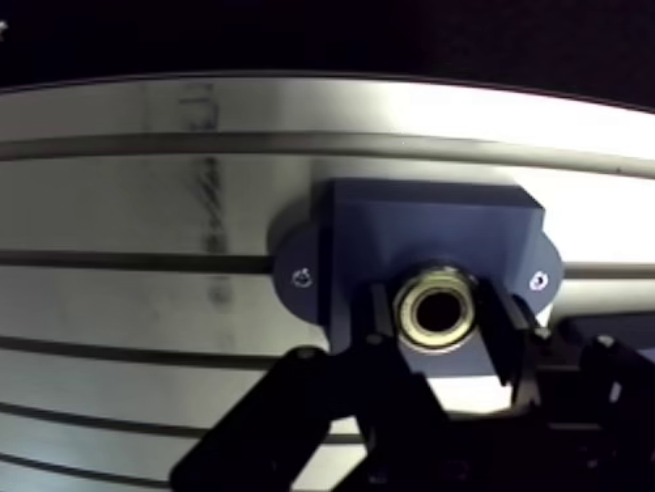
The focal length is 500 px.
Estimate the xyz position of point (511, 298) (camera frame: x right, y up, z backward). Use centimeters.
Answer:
(6.0, -1.7, -15.6)

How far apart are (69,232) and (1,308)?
0.217 feet

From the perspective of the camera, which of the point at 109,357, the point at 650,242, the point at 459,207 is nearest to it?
the point at 459,207

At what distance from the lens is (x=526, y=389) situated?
0.120 meters

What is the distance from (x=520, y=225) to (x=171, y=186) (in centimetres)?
13.1

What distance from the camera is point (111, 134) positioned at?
0.177 metres

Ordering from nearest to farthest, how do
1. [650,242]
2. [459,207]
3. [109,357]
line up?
[459,207]
[650,242]
[109,357]

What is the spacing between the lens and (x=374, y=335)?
13.6 centimetres

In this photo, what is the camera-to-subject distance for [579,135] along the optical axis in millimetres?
178

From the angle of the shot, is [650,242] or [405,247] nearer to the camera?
[405,247]

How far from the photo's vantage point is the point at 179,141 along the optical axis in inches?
7.27

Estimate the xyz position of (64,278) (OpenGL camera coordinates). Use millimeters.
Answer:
(-119, -14, -204)

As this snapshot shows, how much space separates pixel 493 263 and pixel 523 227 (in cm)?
1.7

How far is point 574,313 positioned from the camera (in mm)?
213

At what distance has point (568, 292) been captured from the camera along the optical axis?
0.209 metres

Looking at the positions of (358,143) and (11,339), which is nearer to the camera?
(358,143)

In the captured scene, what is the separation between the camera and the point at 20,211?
0.621ft

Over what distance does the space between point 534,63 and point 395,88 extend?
2.23 inches

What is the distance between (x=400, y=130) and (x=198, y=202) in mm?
81

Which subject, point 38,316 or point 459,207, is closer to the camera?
point 459,207

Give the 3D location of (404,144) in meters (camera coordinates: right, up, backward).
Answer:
(0.029, 0.038, -0.186)

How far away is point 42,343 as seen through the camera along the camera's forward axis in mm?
225

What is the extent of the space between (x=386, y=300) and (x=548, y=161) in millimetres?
93
